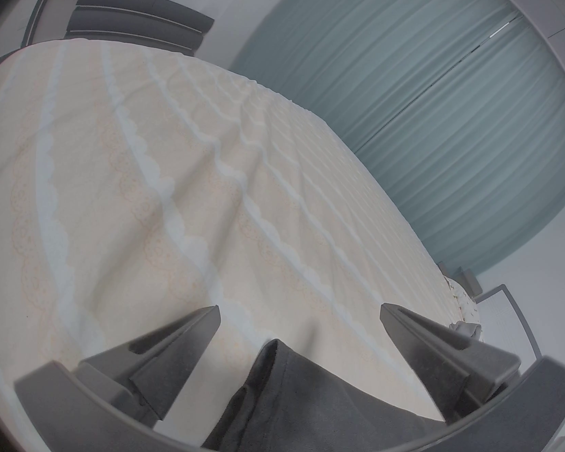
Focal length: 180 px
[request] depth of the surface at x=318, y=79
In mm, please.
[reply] Roughly 1268mm.
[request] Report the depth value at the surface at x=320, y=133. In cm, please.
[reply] Roughly 66cm.
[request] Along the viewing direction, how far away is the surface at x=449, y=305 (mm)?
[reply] Roughly 623mm.
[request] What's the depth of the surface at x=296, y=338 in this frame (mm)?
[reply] Roughly 121mm.
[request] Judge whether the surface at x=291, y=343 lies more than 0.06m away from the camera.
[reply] Yes.
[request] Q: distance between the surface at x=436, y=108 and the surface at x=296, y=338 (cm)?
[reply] Roughly 175cm.
